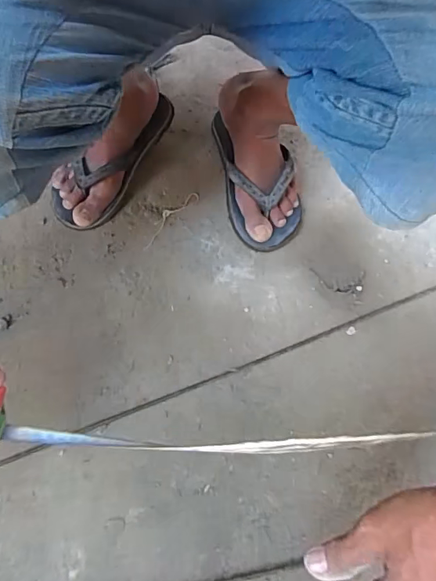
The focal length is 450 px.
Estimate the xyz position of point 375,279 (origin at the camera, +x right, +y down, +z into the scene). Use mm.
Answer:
(211, -18, 625)

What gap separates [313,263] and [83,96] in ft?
1.357

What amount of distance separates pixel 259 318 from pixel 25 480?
0.324m

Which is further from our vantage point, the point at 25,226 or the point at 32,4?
the point at 25,226

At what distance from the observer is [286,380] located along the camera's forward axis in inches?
22.03

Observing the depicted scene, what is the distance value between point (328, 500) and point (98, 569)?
250mm

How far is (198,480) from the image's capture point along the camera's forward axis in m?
0.508

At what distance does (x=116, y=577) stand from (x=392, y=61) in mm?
514

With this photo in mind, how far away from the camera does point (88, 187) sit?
59.8cm

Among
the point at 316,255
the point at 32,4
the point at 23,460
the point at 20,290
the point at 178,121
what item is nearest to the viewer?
the point at 32,4

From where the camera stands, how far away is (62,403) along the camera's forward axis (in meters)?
0.522

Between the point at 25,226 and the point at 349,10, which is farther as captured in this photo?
the point at 25,226

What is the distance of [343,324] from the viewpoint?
59.0 centimetres

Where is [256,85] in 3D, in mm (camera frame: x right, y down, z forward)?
(47, -256, 548)

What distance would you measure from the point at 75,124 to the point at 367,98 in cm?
20.4

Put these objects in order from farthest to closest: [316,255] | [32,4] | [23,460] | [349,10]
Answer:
1. [316,255]
2. [23,460]
3. [349,10]
4. [32,4]

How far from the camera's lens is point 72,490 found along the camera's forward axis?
49.6 cm

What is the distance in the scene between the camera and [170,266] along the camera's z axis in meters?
0.607

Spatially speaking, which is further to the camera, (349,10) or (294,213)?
(294,213)

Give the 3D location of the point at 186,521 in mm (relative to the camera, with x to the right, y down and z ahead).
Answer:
(-34, 239, 494)

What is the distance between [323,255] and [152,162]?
285 millimetres

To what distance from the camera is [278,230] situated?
0.615 metres

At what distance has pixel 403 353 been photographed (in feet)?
1.938
